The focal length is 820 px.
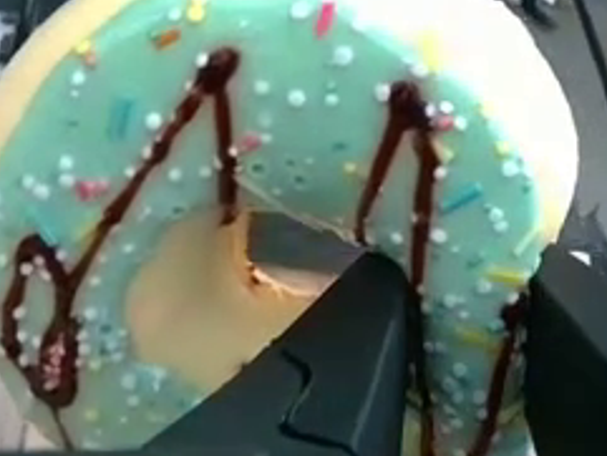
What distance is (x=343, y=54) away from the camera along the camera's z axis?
0.086 metres

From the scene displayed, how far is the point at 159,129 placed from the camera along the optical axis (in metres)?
0.093

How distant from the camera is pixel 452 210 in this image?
9.0 centimetres

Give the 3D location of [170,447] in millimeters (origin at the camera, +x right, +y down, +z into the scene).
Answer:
(-9, 15, 61)

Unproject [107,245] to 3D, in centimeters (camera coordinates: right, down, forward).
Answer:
(-2.3, 0.2, 10.0)

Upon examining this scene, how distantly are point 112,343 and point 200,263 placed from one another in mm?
15

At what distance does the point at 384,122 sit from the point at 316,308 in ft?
0.070

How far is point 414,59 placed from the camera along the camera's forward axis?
3.36 inches

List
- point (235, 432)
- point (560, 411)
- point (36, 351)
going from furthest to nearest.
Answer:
point (36, 351) → point (560, 411) → point (235, 432)

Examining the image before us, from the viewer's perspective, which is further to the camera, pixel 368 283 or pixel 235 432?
pixel 368 283

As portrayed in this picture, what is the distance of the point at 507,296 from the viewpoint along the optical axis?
94 millimetres

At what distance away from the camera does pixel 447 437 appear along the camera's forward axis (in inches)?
4.05

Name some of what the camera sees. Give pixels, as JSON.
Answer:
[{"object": "mint-iced donut", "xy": [268, 253]}]

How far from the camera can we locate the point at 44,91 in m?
0.093

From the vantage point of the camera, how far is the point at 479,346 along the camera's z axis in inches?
3.81

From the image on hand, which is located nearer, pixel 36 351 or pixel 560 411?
pixel 560 411

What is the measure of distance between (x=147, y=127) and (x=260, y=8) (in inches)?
0.73
